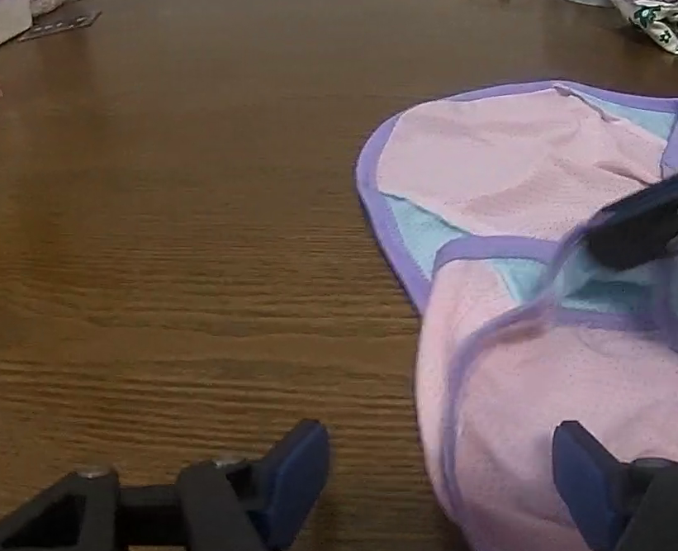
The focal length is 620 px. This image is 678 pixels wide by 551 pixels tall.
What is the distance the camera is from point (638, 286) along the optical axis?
0.223m

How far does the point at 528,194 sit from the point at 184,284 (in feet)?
0.534

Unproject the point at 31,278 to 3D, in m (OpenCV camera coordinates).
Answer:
(-0.141, 0.001, 0.255)

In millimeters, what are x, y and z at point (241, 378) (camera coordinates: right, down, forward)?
(-34, 35, 207)

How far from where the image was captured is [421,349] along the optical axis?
0.211m

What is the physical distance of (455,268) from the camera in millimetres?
243

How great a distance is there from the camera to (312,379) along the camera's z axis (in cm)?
20.5

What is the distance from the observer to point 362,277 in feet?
0.797

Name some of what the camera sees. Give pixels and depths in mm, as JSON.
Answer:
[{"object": "brown wooden table", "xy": [114, 229], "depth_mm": 281}, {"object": "garment", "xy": [651, 353], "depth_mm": 201}]

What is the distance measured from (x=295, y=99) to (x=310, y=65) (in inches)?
2.33

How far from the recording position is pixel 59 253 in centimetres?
26.9

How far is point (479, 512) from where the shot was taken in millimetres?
161

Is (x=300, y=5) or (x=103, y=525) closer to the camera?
(x=103, y=525)

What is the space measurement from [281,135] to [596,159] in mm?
175

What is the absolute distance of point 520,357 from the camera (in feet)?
0.675

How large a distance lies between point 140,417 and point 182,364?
26 millimetres

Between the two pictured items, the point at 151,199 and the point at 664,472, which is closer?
the point at 664,472

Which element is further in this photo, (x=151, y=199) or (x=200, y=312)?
(x=151, y=199)
